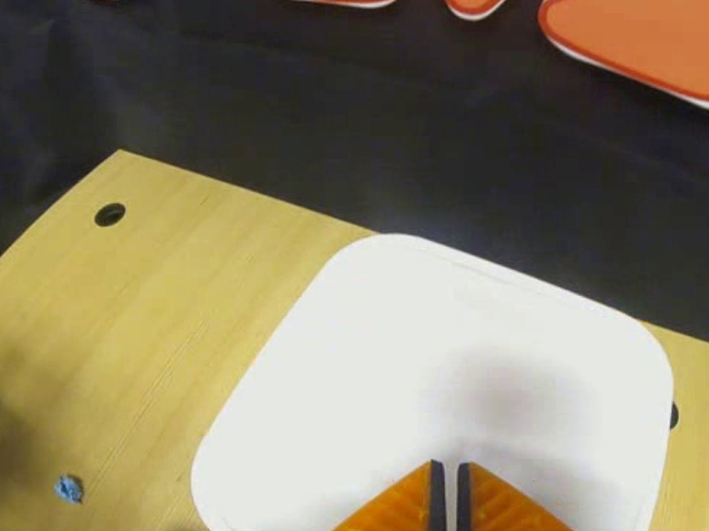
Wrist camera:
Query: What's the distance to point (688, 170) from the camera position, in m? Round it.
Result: It's about 0.28 m away.
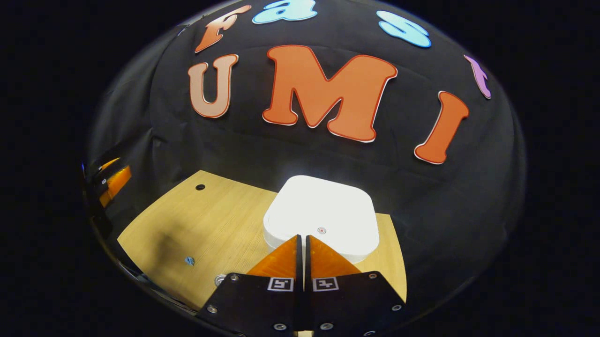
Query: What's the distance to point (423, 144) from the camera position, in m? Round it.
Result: It's about 0.35 m away.
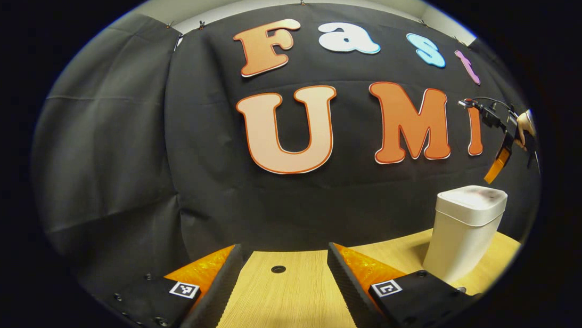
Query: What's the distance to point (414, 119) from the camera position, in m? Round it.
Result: It's about 0.49 m away.
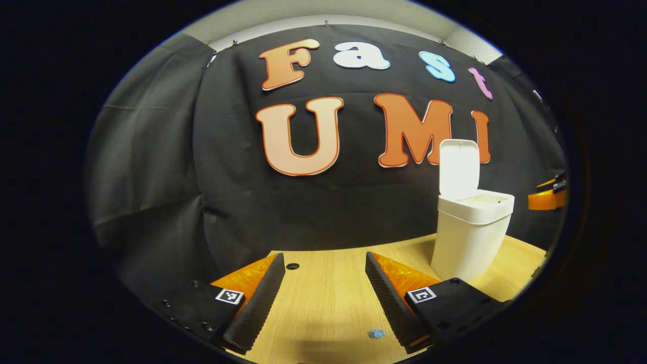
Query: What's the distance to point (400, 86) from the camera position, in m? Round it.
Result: It's about 0.48 m away.
